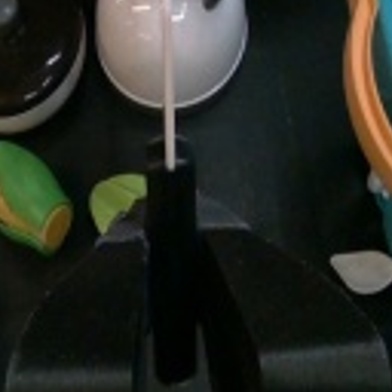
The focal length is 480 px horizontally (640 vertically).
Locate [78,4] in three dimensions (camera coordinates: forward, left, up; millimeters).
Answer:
(371, 94, 114)

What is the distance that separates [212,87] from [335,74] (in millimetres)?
99

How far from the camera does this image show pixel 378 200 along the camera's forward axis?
0.325 meters

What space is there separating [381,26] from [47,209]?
0.691 ft

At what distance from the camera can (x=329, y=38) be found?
398 mm

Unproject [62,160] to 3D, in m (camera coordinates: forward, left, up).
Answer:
(0.359, 0.102, 0.020)

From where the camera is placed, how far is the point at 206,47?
35.0 centimetres

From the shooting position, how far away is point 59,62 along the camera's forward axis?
0.349 metres

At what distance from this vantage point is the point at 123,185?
32.6 centimetres

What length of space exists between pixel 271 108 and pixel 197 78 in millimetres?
62

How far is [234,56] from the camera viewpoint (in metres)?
0.371

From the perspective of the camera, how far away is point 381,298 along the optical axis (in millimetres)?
323

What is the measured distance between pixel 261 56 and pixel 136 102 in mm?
106

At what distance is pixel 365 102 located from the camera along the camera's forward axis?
8.97 inches

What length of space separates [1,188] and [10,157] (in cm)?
1.7

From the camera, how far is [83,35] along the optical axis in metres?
0.367

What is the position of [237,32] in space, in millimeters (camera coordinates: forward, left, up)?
(365, -31, 93)

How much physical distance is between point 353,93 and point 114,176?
0.605 ft
